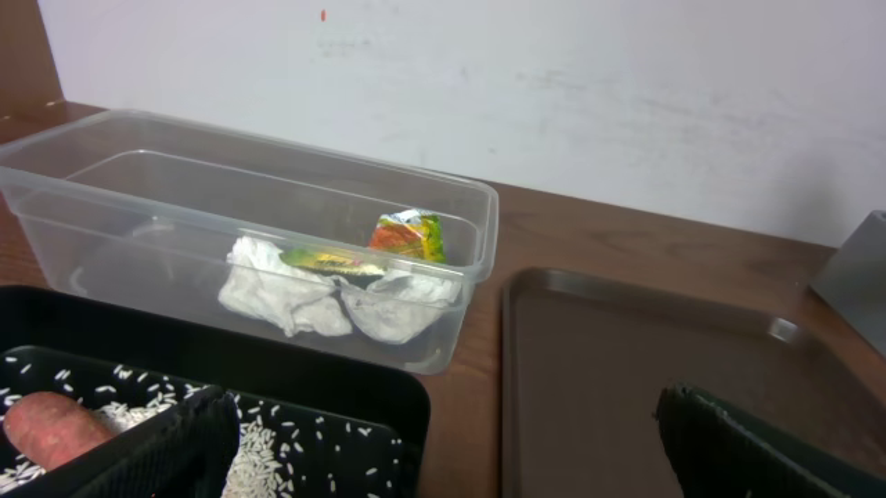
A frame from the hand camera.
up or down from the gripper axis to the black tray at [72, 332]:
down
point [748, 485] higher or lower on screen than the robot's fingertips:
lower
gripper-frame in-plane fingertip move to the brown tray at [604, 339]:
right: 13 centimetres, down: 16 centimetres
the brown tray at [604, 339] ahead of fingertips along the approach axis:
23 centimetres
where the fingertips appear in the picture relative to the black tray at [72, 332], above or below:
below
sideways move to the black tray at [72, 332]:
left: 22 centimetres
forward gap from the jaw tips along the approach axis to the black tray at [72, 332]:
15 centimetres
